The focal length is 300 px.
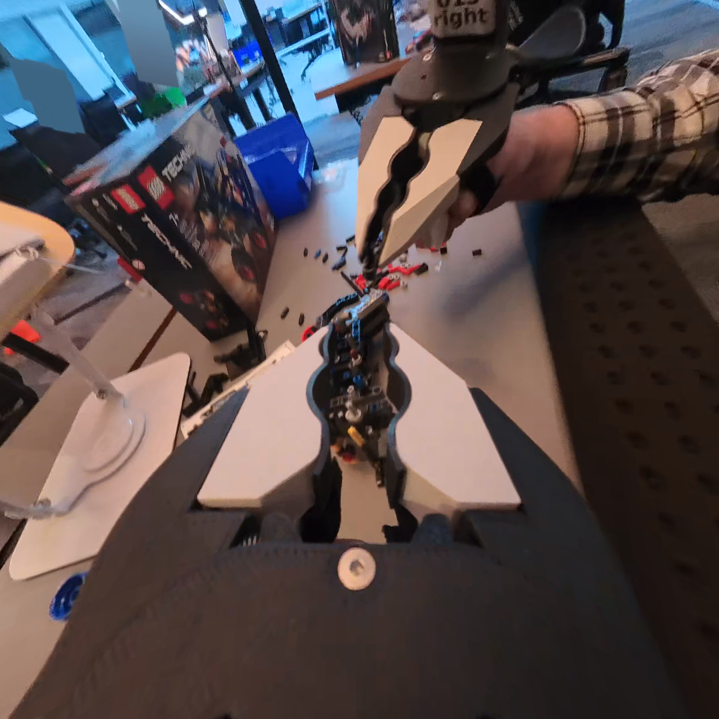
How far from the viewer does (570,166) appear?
257 millimetres

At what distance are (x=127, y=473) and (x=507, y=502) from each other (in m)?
0.374

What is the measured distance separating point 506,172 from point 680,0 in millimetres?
4097

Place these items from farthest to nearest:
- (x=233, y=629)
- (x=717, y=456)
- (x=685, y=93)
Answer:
(x=685, y=93) > (x=717, y=456) > (x=233, y=629)

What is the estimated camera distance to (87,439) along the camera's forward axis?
14.11 inches

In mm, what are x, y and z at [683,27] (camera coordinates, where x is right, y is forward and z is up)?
(2193, 2041, 2243)

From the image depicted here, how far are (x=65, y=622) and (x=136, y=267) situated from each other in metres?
0.315

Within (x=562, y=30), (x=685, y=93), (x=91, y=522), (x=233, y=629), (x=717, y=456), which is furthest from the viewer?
(x=562, y=30)

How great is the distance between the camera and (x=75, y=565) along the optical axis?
269mm

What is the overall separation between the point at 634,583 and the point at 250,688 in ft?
0.640

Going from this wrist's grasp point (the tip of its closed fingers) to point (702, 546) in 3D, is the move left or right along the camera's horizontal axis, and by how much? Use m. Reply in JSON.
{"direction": "right", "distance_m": 0.163}

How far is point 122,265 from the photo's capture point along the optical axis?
2.072m

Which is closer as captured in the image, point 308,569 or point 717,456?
point 308,569

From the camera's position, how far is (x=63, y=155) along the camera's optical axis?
2.489 metres

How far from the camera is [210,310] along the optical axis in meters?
0.365

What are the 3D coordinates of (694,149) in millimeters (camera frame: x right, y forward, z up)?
(274, 246, 171)

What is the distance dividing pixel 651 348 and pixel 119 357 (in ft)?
2.012

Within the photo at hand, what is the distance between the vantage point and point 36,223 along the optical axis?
297 millimetres

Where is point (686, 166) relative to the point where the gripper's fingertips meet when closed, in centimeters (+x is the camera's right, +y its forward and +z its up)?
(27.6, 10.3, 14.8)

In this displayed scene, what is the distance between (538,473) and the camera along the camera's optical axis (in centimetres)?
6.8

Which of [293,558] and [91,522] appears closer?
[293,558]

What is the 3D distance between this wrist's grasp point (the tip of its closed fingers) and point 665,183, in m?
0.329

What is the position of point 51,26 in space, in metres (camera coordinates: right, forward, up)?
(-4.603, 4.513, 4.978)

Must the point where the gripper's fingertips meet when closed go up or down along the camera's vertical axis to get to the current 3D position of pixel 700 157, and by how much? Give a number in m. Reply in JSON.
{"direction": "up", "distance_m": 0.152}

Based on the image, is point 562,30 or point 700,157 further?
point 562,30

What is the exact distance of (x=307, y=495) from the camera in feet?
0.233

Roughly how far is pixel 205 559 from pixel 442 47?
295 mm
